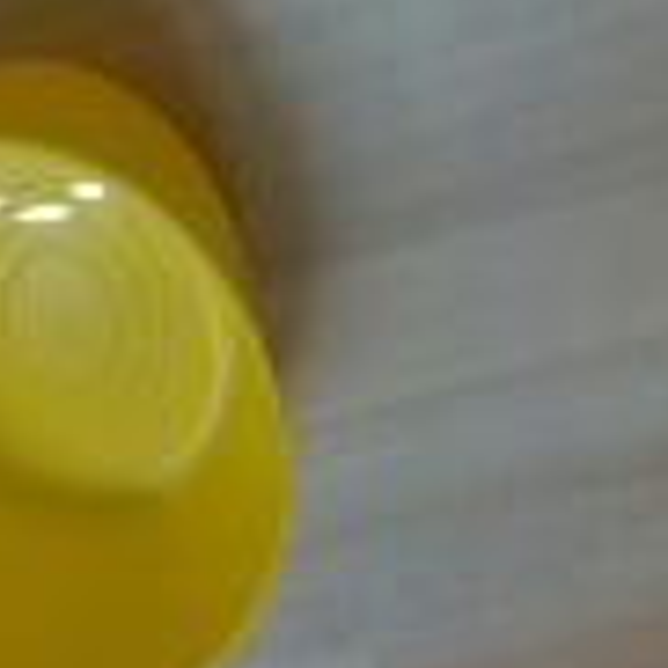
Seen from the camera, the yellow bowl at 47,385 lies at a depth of 233 mm.
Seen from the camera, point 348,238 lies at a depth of 225 mm.
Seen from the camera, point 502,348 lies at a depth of 244 mm.
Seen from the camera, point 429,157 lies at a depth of 218 mm.
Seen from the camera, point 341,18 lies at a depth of 201 mm.
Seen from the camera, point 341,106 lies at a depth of 210 mm.
